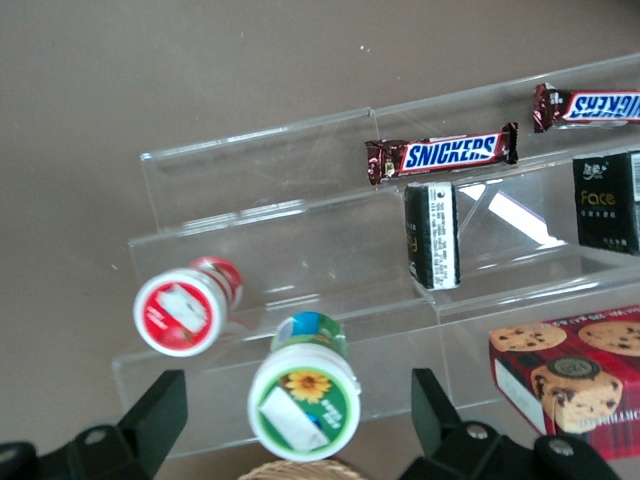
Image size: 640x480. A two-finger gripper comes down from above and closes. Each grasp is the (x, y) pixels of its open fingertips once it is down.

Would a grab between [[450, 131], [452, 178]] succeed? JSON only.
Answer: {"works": true}

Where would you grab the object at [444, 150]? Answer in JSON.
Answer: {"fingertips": [[444, 119], [451, 191]]}

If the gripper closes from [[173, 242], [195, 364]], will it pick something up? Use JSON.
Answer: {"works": true}

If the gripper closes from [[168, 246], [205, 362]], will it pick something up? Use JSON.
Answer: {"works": true}

